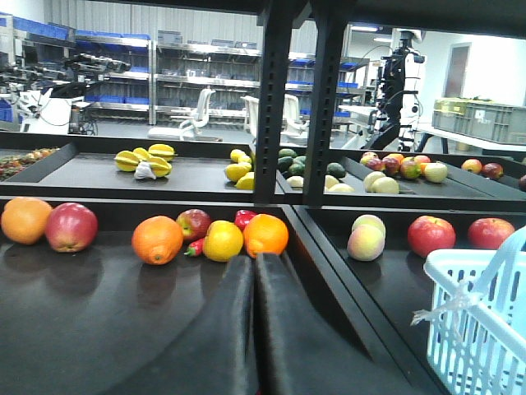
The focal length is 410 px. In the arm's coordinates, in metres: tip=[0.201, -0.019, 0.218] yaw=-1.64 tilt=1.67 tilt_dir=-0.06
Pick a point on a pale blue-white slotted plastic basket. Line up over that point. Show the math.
Pale blue-white slotted plastic basket: at (475, 341)
Going straight down, the gripper lands: below the image
Offset right in the image ~ 0.258 m
Offset up in the image ~ 0.257 m
Image right, in the arm's axes = (cos(yaw), sin(yaw)) = (cos(-1.64), sin(-1.64)) = (-0.069, -0.998)
Image up, in the arm's axes = (-sin(yaw), cos(yaw)) = (0.998, -0.069)
Move = offset right * image right + offset up * image up = 0.258 * (-0.069, -0.998) + 0.257 * (0.998, -0.069) = (0.239, -0.275) m
Target = tip + move = (0.201, -0.019) + (0.239, -0.275) = (0.440, -0.294) m
Length of the move = sqrt(0.239**2 + (-0.275)**2) = 0.364 m
Lined up already (within 0.02 m)? 0.364 >= 0.02, so no
